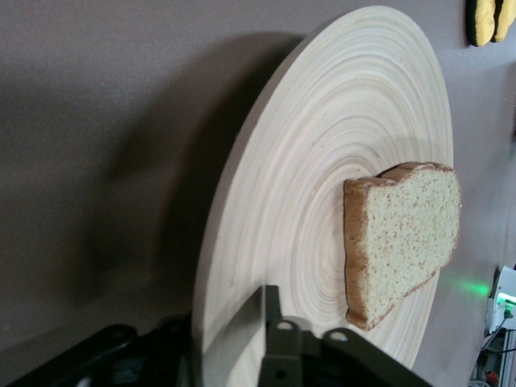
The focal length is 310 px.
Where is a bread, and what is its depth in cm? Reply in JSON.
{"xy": [401, 213], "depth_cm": 24.1}
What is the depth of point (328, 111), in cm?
16.5
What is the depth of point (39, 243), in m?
0.110
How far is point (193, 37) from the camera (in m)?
0.142
